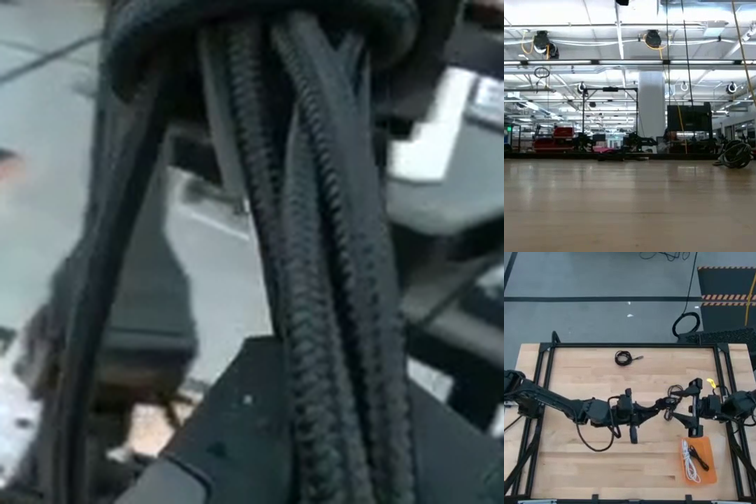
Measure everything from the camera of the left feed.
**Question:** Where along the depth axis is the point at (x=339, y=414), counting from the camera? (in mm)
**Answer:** Roughly 76 millimeters from the viewpoint.

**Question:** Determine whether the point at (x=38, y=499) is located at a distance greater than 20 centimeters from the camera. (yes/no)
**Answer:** yes

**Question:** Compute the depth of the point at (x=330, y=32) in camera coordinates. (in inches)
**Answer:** Its depth is about 3.6 inches.

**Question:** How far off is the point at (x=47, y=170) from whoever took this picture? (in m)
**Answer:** It's about 3.664 meters away.

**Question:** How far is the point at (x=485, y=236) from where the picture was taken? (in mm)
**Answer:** The depth is 869 millimeters.

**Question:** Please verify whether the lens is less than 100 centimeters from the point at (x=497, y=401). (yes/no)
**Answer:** yes

